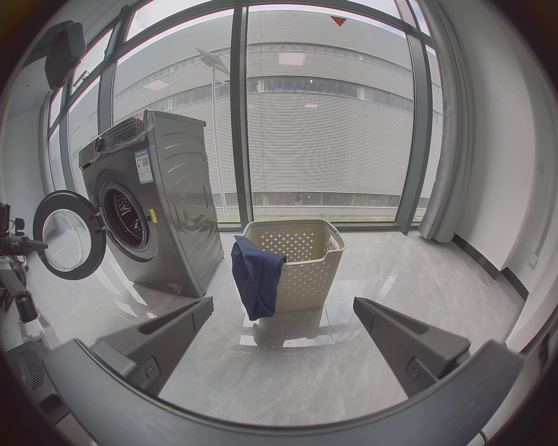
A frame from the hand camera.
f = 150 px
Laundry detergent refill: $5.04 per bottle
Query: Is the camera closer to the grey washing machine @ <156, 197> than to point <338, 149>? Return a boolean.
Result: true
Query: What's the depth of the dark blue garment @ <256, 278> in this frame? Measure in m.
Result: approximately 0.438 m
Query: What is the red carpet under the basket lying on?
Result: There's no red carpet; the floor is shiny grey
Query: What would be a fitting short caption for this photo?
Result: Laundry day by the big windows
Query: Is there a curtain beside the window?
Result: Yes, a curtain hangs at the right side of the window.
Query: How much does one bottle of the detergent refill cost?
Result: $5.04
